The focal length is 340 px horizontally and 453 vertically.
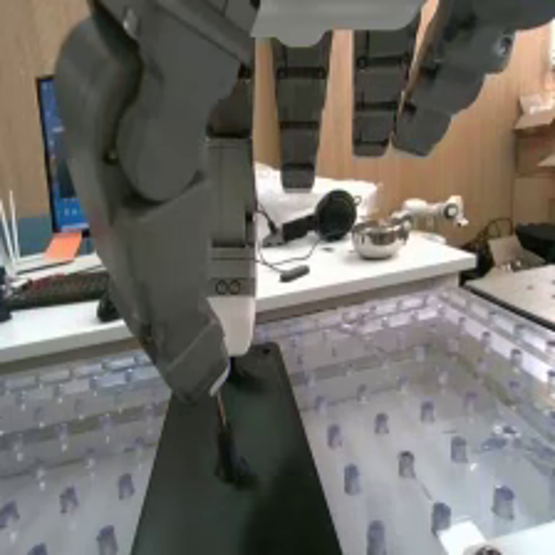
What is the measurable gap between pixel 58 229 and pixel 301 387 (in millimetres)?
920

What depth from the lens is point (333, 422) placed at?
17.4 centimetres

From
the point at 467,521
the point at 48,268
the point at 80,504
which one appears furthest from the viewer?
the point at 48,268

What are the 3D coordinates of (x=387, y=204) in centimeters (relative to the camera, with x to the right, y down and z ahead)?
(80.4, -40.9, 255.9)

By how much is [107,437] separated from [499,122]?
10.699 ft

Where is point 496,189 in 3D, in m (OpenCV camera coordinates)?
(1.774, -0.538, 2.772)

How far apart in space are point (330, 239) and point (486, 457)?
77.0cm

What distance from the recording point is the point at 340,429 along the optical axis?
0.168m

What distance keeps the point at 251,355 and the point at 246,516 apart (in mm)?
109

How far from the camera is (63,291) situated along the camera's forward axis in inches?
29.22

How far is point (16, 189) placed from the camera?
90.33 inches

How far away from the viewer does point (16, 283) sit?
863 mm

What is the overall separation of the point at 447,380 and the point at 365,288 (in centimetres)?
41.8

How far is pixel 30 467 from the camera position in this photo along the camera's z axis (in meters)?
0.174

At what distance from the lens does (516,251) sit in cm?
223.2

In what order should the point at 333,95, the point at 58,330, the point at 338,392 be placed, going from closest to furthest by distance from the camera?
1. the point at 338,392
2. the point at 58,330
3. the point at 333,95

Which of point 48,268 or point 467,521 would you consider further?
point 48,268

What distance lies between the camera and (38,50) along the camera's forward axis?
2.192 meters

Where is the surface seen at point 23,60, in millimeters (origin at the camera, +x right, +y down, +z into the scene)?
(-1668, -1053, 2185)

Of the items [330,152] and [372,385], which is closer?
[372,385]

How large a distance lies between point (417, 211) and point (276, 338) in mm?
2378

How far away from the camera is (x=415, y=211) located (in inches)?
94.57

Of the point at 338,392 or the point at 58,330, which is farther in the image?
the point at 58,330
